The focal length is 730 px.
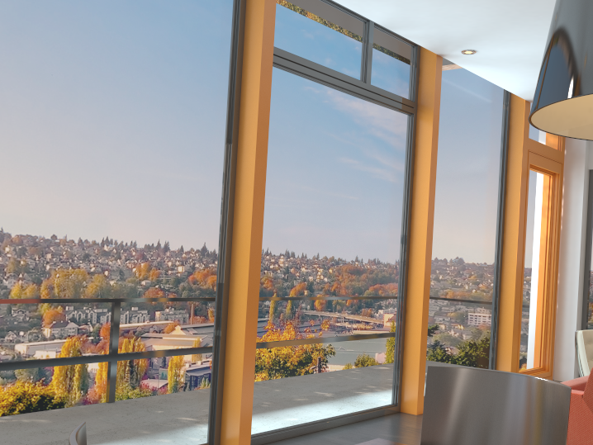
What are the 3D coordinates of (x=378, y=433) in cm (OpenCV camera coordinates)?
(63, 161, 554)

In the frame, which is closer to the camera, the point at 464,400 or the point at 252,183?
the point at 464,400

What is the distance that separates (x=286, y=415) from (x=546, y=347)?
15.2 ft

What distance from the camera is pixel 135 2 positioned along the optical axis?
4189mm

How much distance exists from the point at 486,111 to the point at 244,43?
367 cm

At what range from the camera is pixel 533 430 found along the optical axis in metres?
2.25

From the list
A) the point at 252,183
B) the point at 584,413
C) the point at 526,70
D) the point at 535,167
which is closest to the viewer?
the point at 584,413

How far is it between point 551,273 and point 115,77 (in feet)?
20.8

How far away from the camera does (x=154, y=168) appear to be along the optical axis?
4.30 metres

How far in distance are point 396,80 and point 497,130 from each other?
204 centimetres

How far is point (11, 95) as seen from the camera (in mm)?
3617

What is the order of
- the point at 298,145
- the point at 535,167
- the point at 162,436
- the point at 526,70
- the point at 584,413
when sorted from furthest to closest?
the point at 535,167 → the point at 526,70 → the point at 298,145 → the point at 162,436 → the point at 584,413

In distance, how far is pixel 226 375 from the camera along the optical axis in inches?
185

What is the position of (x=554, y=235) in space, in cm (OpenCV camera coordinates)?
(309, 16, 875)

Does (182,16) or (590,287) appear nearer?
(182,16)

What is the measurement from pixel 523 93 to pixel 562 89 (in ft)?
22.1

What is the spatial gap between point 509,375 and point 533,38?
4171 millimetres

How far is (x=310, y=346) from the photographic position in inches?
215

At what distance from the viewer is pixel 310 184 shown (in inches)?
213

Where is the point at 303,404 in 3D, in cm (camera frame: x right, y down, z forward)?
(5, 135, 539)

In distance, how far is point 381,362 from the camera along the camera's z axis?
6.19 m

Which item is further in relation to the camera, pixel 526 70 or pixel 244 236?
pixel 526 70

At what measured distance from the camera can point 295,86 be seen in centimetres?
527
